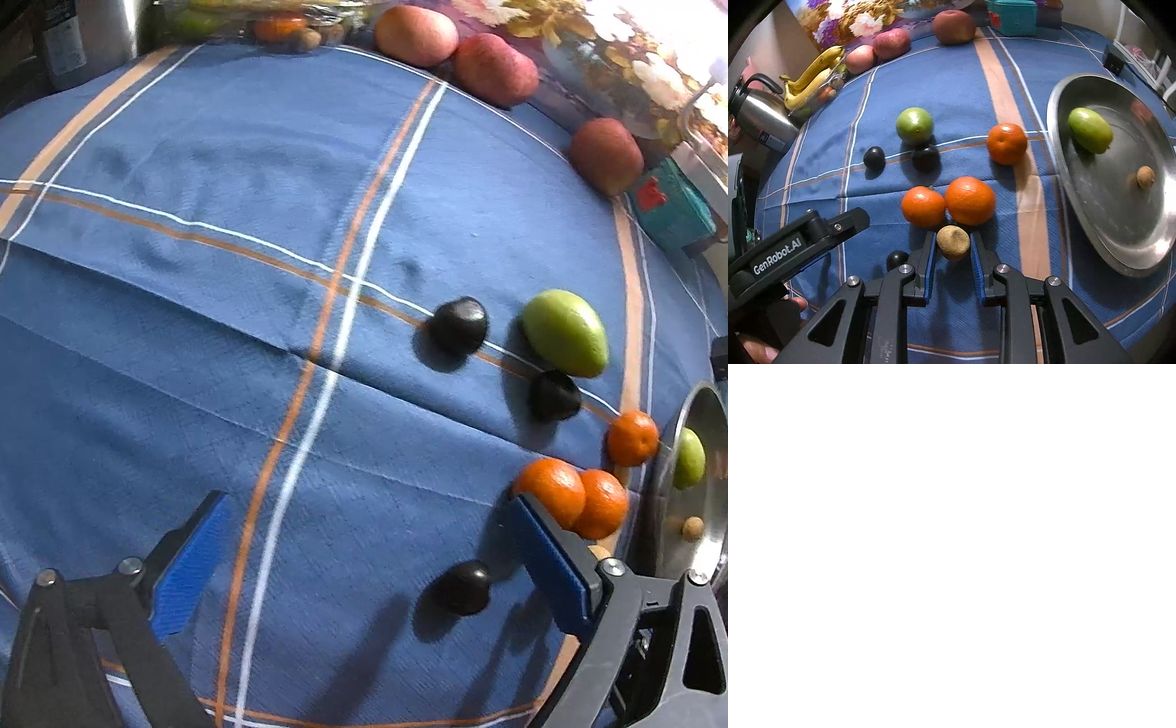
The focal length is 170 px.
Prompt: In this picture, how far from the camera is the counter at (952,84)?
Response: approx. 18.8 centimetres

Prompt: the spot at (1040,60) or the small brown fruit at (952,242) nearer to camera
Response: the small brown fruit at (952,242)

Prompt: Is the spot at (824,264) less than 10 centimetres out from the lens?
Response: no

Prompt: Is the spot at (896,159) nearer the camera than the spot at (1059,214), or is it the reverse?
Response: the spot at (1059,214)

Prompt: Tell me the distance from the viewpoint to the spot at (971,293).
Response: approx. 12.8 centimetres

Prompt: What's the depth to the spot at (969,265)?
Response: approx. 13.5 centimetres

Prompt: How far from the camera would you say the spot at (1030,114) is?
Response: approx. 15.6 centimetres

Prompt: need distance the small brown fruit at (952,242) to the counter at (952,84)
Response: approx. 18.7 centimetres

